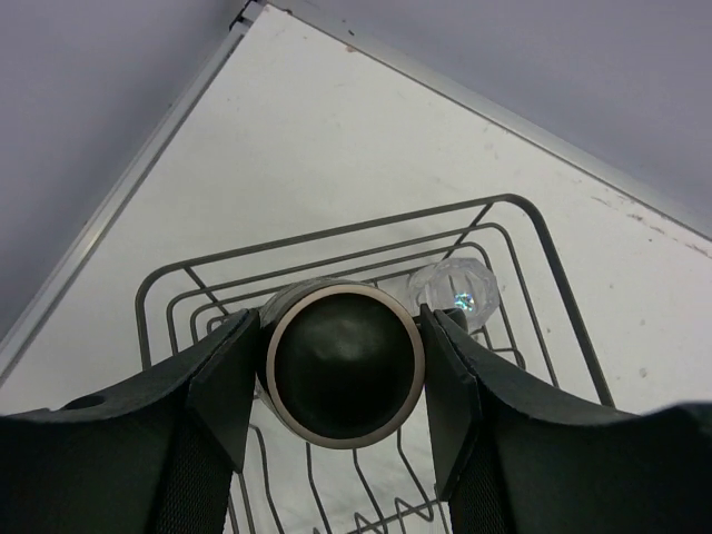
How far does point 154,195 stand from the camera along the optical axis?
35.1 cm

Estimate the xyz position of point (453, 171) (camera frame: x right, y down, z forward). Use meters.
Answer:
(0.084, -0.091, 0.402)

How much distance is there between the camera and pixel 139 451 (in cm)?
6.6

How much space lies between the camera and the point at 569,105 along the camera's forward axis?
396mm

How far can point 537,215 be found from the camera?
0.278 m

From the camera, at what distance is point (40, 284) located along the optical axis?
1.062 ft

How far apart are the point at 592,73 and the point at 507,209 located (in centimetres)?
12.9

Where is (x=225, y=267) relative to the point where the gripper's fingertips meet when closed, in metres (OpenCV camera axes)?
(-0.102, -0.027, 0.200)

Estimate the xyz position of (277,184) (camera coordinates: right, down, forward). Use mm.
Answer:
(-73, -74, 371)

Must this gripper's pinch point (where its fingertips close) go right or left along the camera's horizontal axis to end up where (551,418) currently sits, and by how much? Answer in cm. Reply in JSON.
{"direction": "right", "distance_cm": 3.4}

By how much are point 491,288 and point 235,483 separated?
20.8 cm

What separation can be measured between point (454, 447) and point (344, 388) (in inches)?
1.72

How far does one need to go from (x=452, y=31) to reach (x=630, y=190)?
0.238 meters

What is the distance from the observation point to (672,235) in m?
0.429

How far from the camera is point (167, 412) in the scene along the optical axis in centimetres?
7.6

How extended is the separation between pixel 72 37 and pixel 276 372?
274 mm

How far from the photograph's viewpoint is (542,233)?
0.278 m

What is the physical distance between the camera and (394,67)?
421 millimetres

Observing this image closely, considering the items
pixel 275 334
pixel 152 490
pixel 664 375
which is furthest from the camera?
pixel 664 375

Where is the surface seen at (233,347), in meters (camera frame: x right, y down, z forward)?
(-0.033, 0.020, 0.111)

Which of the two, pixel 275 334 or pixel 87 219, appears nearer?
pixel 275 334

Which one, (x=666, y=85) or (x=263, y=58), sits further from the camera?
(x=263, y=58)

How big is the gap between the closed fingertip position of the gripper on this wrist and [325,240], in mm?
226

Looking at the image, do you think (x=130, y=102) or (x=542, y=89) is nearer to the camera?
(x=130, y=102)

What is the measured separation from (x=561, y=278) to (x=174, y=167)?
12.17 inches

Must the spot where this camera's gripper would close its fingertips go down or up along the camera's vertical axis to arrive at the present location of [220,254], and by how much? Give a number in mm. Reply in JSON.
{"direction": "up", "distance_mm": 37}

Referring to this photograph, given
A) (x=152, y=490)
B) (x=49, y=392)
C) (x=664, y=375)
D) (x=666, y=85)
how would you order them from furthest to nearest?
(x=664, y=375) > (x=666, y=85) > (x=49, y=392) > (x=152, y=490)
